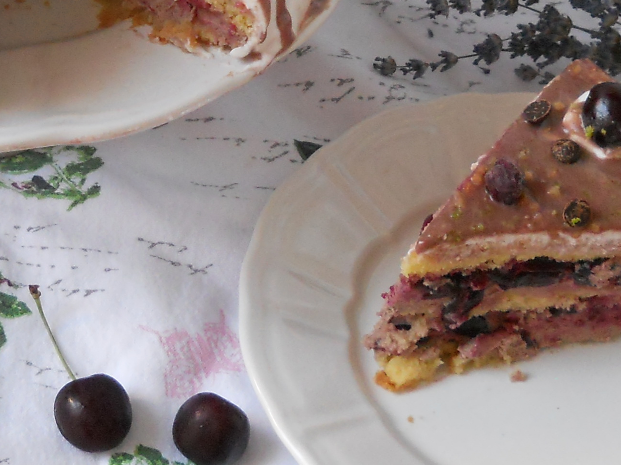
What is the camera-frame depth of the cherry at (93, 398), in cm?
62.1
